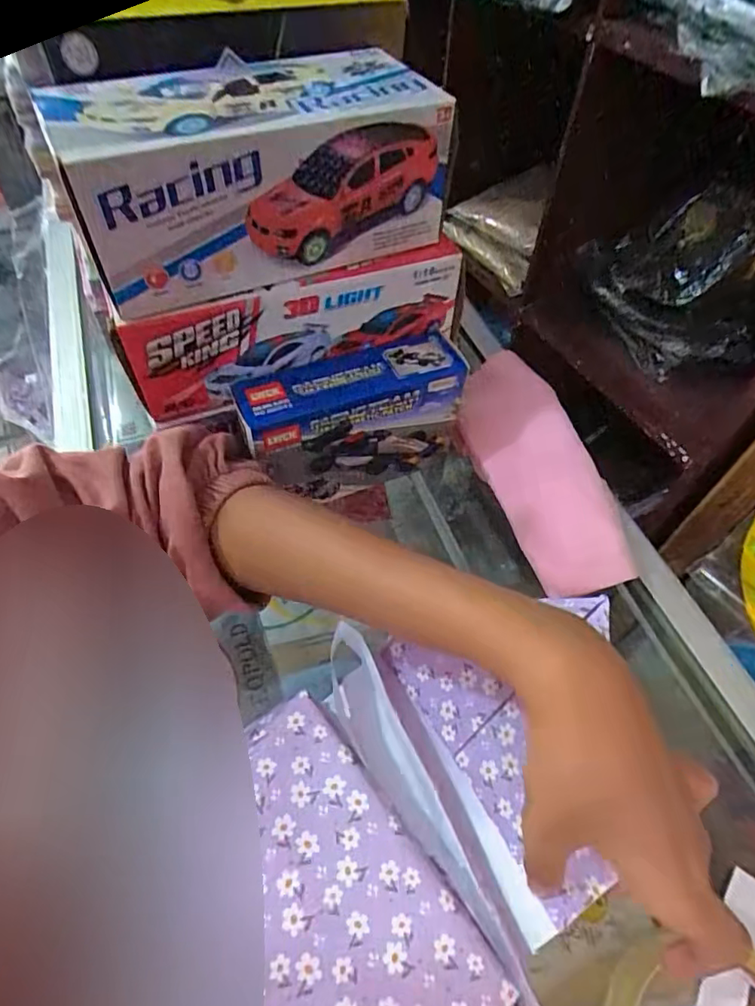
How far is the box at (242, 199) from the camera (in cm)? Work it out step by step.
Endpoints: (63, 181), (455, 109)
Actual span ≈ 21.0 cm
Span in pixels = √((455 - 63)² + (181 - 109)²) = 399 px
Focal length ≈ 560 px
Depth = focal length × actual span / span in pixels = 560 × 21.0 / 399 = 29.5 cm
